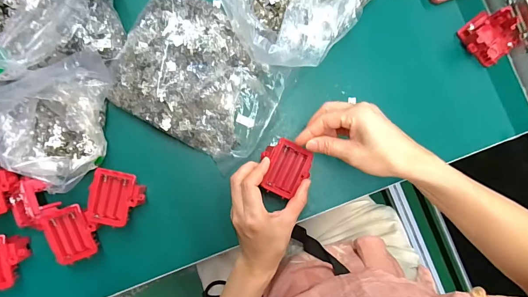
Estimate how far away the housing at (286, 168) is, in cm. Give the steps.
Edges: (294, 142), (269, 192)
True span ~ 6.9 cm
Apparent span = sqrt((294 - 269)**2 + (192 - 142)**2) = 56 px
Focal length ~ 320 px
Distance = focal length * true span / apparent span = 320 * 6.9 / 56 = 39.4 cm
